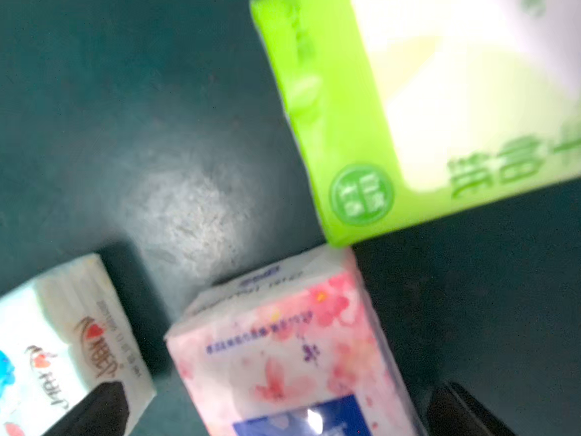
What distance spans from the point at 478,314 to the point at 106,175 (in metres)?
0.126

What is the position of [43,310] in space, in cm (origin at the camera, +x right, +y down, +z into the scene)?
(-7.5, 2.6, 9.5)

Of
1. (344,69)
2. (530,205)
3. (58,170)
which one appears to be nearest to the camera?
(344,69)

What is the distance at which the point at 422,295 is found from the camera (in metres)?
0.103

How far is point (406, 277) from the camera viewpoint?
0.336ft

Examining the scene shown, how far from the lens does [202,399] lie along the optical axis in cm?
8.5

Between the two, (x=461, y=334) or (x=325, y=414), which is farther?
(x=461, y=334)

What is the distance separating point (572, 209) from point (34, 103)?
0.169 m

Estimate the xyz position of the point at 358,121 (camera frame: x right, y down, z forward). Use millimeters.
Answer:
(14, -18, 70)

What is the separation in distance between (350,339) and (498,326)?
0.171ft

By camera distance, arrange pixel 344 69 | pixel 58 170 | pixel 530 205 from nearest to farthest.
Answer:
pixel 344 69 < pixel 530 205 < pixel 58 170

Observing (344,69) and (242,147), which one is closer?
(344,69)

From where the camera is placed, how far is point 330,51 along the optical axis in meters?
0.068

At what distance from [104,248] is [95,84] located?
54 millimetres

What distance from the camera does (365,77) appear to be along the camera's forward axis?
68mm

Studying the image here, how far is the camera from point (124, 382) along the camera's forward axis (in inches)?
4.30

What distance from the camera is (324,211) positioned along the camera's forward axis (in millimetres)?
74

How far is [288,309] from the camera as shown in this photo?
0.253ft

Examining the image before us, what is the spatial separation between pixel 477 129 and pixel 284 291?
50 mm

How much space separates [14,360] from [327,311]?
0.324ft

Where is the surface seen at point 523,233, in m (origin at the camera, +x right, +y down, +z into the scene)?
(0.062, 0.004, 0.095)

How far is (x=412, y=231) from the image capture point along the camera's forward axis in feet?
0.326
